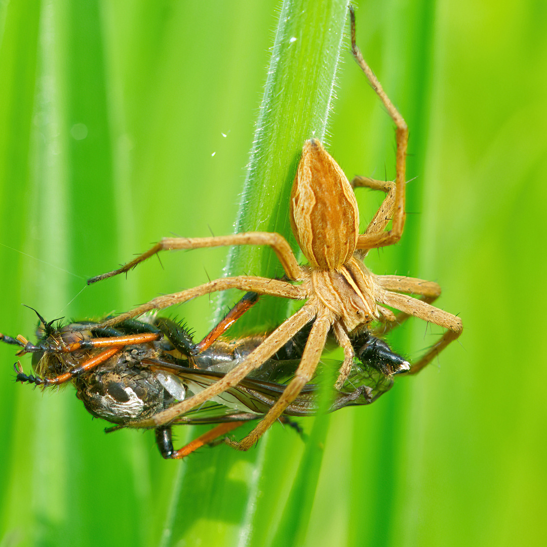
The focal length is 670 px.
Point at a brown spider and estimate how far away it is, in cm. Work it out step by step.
Pixel: (321, 275)
Endpoints: (166, 423), (407, 127)
Size in pixels = sqrt((407 - 166)^2 + (423 - 127)^2) = 382 px
True size: about 2.3 cm
Distance from the camera = focal length * true size / size in pixels = 670 * 2.3 / 382 = 4.0 cm
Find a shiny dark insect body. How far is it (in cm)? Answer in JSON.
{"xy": [189, 373], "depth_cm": 3.8}
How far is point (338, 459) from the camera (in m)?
0.051
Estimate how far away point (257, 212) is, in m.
0.034
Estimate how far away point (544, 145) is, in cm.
5.3
